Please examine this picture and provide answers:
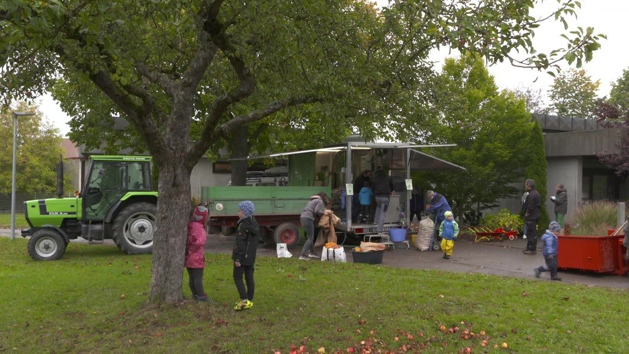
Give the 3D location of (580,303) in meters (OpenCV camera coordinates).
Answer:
(3.81, 1.81, 8.65)

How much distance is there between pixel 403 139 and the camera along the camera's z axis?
1019 cm

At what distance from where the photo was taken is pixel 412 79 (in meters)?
10.2

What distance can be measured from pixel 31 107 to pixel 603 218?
141 feet

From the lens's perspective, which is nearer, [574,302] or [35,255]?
[574,302]

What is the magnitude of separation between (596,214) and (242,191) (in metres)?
8.75

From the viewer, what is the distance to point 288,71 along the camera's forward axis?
10023mm

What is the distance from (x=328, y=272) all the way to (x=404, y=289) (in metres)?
2.11

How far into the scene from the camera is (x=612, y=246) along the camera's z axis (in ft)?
37.4

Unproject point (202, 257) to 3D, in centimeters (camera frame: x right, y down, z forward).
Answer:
(-159, 114, 857)

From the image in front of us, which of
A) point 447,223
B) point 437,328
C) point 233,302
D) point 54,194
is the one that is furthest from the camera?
point 54,194

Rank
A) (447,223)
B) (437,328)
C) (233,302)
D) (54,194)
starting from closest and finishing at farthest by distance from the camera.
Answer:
(437,328) → (233,302) → (447,223) → (54,194)

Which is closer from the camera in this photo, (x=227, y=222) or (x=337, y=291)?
(x=337, y=291)

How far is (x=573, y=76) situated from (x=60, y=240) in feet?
174

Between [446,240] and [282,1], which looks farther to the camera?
[446,240]

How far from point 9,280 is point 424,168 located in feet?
38.4

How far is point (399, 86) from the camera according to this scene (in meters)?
9.73

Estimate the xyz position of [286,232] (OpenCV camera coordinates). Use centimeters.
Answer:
(-71, 144, 1573)

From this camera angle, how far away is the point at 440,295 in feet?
30.2

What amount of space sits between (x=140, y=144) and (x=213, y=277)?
11.3 metres

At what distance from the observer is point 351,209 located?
16484 millimetres

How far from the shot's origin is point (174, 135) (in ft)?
26.9

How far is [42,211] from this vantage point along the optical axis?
14555mm
